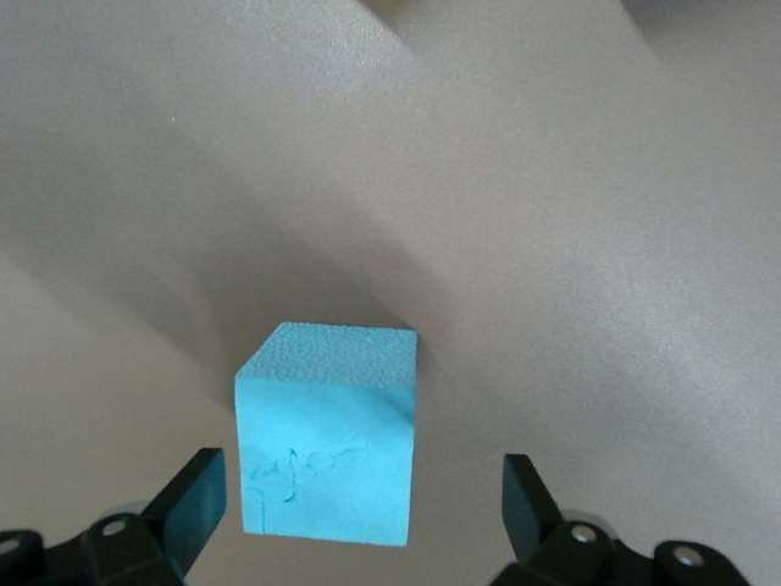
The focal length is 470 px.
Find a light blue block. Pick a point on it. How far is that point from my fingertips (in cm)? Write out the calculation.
Where the fingertips would meet: pixel (364, 477), depth ≈ 16.4 cm
Light blue block: pixel (326, 391), depth ≈ 15.0 cm
Ahead = object depth − fingertip depth = 15.0 − 16.4 = -1.4 cm
Right of the fingertips ≈ -1.1 cm
Down from the fingertips ≈ -3.3 cm
Straight-line distance = √(ahead² + right² + down²) = √((-1.4)² + (-1.1)² + (-3.3)²) = 3.7 cm
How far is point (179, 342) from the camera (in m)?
0.212
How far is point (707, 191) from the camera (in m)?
0.182
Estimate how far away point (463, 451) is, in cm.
21.8
